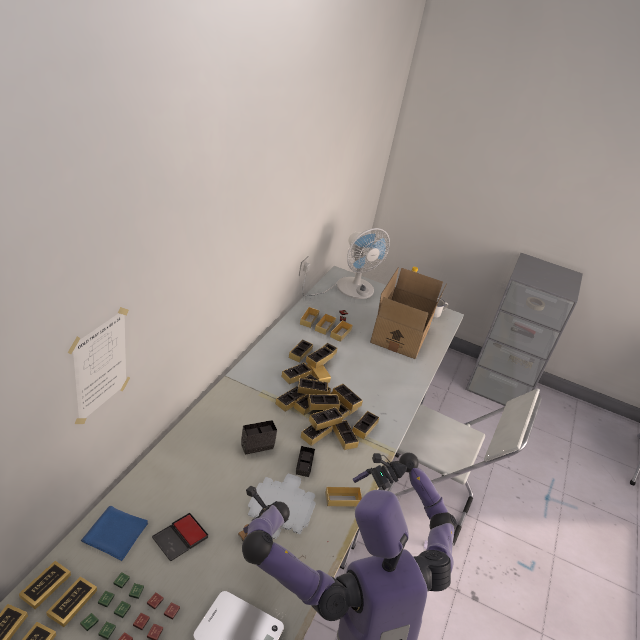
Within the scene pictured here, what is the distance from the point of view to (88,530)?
1953 mm

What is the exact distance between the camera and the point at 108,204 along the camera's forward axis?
1565mm

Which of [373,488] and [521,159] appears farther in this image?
[521,159]

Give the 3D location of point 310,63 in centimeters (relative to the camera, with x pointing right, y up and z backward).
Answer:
(-3.7, 98.7, -235.0)

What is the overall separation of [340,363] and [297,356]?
211 mm

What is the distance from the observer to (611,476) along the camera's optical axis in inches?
142.28

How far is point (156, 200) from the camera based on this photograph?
1752 millimetres

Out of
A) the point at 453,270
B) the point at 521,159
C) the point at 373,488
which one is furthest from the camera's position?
the point at 453,270

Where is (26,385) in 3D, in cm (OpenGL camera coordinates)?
(-73.7, -16.5, -153.4)

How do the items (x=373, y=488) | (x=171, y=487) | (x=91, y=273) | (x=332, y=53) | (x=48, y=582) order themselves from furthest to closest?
(x=332, y=53)
(x=373, y=488)
(x=171, y=487)
(x=48, y=582)
(x=91, y=273)

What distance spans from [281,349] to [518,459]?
66.28 inches

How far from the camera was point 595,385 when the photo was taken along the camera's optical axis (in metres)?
4.090

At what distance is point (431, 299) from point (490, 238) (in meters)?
1.032

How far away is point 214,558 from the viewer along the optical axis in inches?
76.62

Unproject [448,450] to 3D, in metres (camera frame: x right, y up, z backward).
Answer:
(0.616, -0.626, -2.929)

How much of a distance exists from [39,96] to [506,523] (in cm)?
292.5

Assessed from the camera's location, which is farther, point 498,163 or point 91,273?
point 498,163

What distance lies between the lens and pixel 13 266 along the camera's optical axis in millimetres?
1347

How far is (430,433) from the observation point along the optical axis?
9.855ft

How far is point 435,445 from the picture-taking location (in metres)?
2.942

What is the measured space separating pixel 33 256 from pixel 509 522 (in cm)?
273.7

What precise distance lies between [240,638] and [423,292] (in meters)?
1.894
